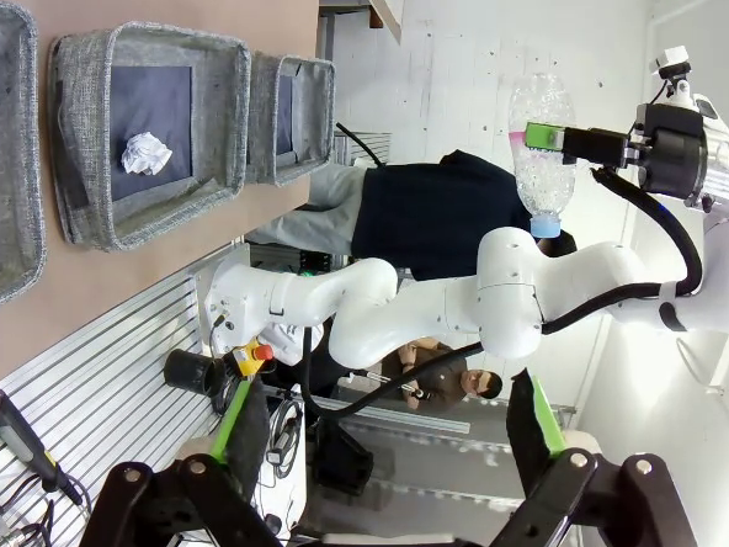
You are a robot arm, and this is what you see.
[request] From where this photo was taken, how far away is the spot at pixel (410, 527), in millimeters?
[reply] 2862 mm.
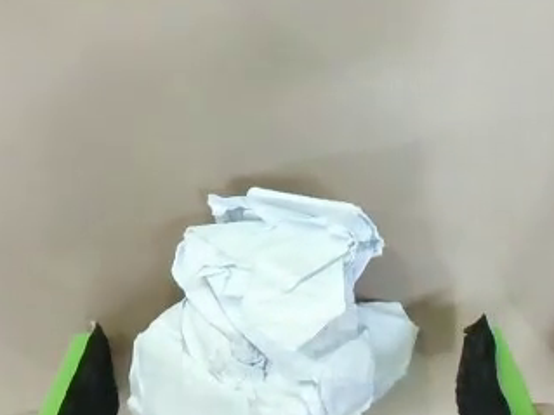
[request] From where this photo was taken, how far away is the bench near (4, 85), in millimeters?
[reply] 129 mm.
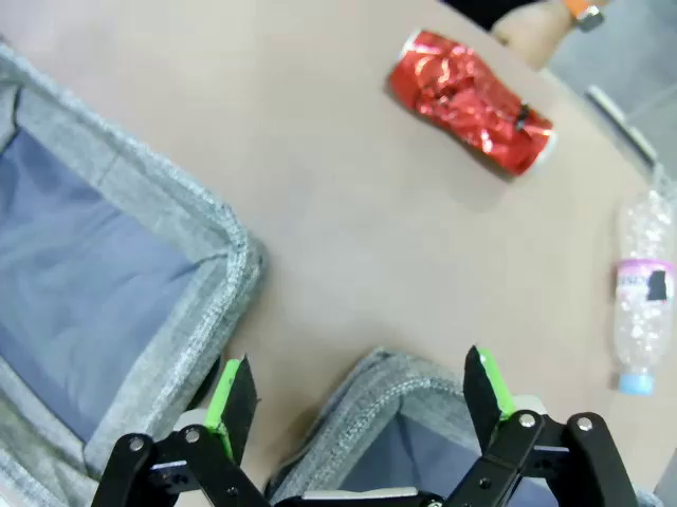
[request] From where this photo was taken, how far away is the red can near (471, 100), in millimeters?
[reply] 235 mm.
